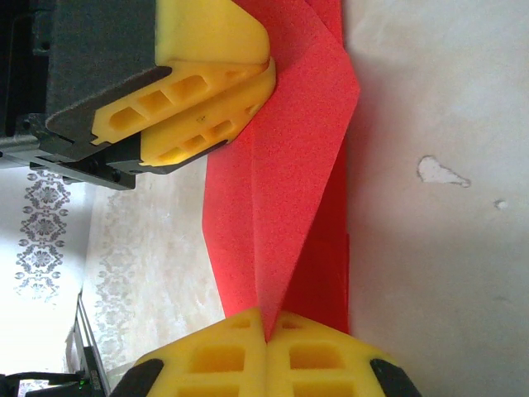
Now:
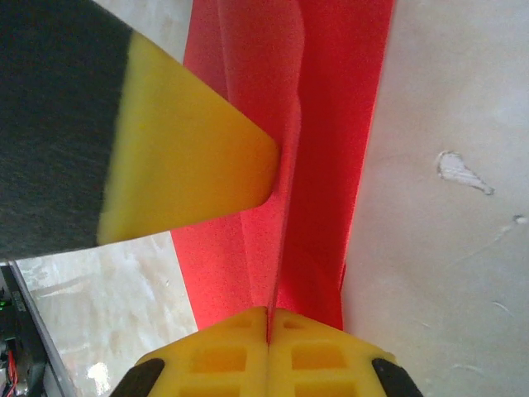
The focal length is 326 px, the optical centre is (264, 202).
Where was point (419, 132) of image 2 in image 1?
[396, 145]
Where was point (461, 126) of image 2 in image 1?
[430, 131]
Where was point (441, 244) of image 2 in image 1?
[435, 245]
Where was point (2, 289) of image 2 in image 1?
[83, 370]
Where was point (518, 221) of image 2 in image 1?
[499, 206]
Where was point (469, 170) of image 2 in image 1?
[444, 168]
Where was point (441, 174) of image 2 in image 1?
[422, 177]
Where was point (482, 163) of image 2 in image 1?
[454, 159]
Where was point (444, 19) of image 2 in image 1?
[398, 47]
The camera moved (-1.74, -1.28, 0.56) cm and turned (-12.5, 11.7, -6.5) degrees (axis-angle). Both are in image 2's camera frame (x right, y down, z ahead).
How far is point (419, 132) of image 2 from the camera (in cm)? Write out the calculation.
Same point in image 1: (396, 145)
Lens distortion: small
With the camera's turn undone = (396, 145) rotated by (12.5, -11.7, 6.5) degrees = (338, 86)
Disparity in x = 338 - 419 = -81 px
Pixels from centre = 338 - 264 = 74 px
Depth = (focal length * move right - pixels from centre * move ahead) / disparity = (326 * (-1.74) - 74 * 0.56) / (-81) = (-567.24 - 41.44) / (-81) = -608.68 / (-81) = 7.5 cm
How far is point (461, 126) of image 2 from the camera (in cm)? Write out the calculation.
Same point in image 1: (430, 131)
Lens distortion: small
With the camera's turn undone = (430, 131) rotated by (12.5, -11.7, 6.5) degrees = (371, 77)
Disparity in x = 371 - 461 = -90 px
Pixels from centre = 371 - 264 = 107 px
Depth = (focal length * move right - pixels from centre * move ahead) / disparity = (326 * (-1.74) - 107 * 0.56) / (-90) = (-567.24 - 59.92) / (-90) = -627.16 / (-90) = 7.0 cm
